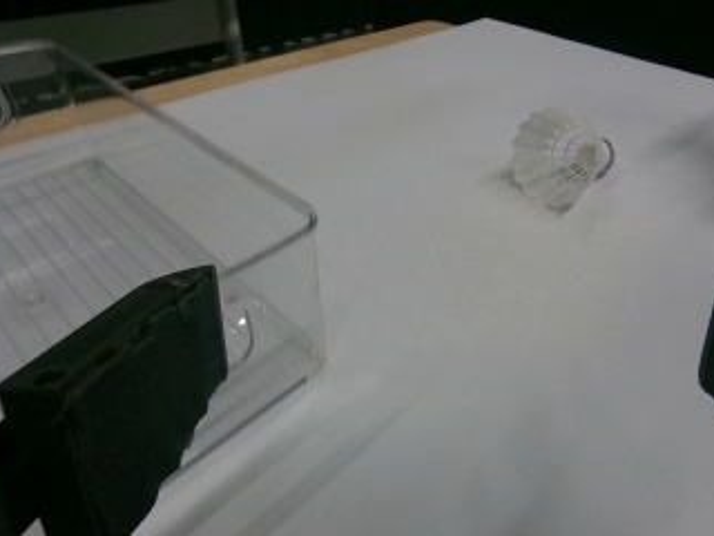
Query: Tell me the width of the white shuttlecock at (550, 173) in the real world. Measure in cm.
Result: Approximately 6.0 cm.
